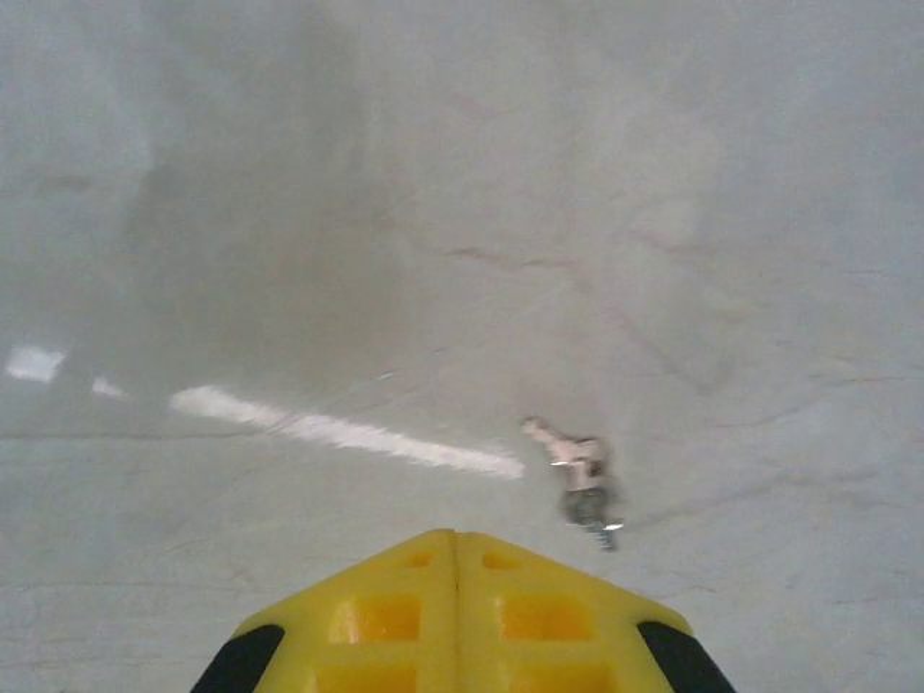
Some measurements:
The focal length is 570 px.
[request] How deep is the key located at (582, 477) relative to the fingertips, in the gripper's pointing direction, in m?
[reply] 0.05 meters
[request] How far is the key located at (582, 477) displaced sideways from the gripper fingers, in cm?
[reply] 3 centimeters right
